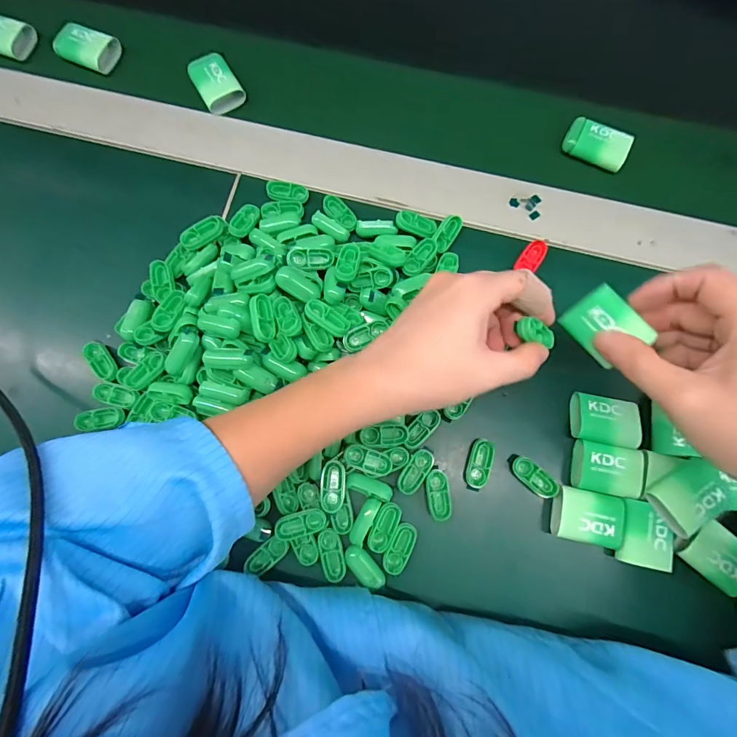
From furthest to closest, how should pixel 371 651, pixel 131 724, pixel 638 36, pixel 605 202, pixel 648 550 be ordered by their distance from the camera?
pixel 638 36, pixel 605 202, pixel 648 550, pixel 371 651, pixel 131 724

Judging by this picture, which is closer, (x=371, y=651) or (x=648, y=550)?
(x=371, y=651)

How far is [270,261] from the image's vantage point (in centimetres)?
28.0

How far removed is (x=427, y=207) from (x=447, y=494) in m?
0.228

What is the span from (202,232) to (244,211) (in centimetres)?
3.7

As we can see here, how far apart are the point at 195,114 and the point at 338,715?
44.4cm

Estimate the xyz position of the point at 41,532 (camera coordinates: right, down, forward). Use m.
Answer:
(-0.153, 0.077, 0.190)

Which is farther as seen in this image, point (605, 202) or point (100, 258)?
point (100, 258)

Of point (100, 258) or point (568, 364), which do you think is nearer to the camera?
point (568, 364)

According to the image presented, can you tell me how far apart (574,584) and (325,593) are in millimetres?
175

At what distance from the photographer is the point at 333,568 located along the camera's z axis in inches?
10.97

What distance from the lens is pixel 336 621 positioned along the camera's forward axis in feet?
0.776

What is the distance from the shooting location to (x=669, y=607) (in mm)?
271

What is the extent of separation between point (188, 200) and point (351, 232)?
0.385 m

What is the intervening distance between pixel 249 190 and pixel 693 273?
0.321m

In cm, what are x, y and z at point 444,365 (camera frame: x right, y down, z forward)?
(4.3, -0.1, 22.8)

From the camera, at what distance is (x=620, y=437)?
0.283 metres

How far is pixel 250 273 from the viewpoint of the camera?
0.282 meters

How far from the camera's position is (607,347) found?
23.5 cm

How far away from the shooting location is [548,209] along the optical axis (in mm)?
334

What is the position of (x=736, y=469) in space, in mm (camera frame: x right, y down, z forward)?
(177, 49, 196)

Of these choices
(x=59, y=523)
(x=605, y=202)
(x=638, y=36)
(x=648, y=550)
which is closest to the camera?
(x=59, y=523)

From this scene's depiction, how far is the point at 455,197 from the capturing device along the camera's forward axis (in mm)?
338
